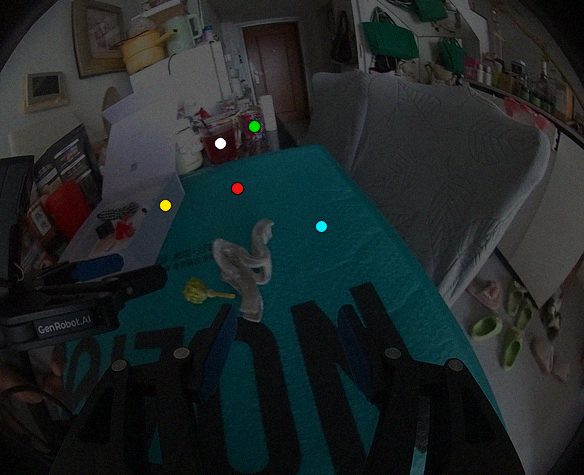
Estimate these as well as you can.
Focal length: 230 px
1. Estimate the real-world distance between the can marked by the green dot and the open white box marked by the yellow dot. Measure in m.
Around 0.419 m
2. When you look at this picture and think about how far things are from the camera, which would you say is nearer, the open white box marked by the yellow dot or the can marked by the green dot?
The open white box
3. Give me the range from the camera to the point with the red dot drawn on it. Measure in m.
Around 0.397 m
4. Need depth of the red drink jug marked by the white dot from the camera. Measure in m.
Around 0.472 m
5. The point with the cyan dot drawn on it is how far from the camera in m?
Around 0.289 m
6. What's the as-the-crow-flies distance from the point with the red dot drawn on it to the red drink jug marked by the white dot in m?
Around 0.170 m
